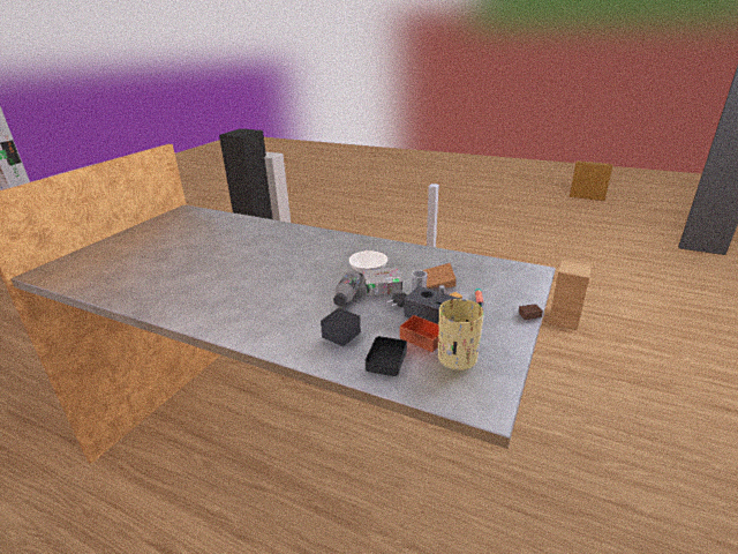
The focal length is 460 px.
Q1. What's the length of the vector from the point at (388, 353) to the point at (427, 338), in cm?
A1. 8.7cm

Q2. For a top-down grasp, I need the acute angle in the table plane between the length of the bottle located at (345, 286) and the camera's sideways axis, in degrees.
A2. 74 degrees

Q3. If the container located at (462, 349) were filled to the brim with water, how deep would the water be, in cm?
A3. 10.8cm

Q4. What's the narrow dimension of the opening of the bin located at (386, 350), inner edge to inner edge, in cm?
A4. 6.5cm

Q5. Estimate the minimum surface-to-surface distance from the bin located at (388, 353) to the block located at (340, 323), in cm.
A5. 5.6cm

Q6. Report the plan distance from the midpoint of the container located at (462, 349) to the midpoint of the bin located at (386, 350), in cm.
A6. 14.6cm

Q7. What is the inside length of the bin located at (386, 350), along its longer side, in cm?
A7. 8.7cm

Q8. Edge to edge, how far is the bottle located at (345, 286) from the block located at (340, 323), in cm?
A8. 5.9cm

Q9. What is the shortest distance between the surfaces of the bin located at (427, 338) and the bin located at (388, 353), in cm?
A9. 2.4cm

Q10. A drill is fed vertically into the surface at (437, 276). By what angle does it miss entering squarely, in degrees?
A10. 15 degrees

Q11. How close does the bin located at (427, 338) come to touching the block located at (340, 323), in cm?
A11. 8.8cm

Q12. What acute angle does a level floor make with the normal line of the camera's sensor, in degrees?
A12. 29 degrees

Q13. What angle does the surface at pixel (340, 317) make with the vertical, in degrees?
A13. 90 degrees

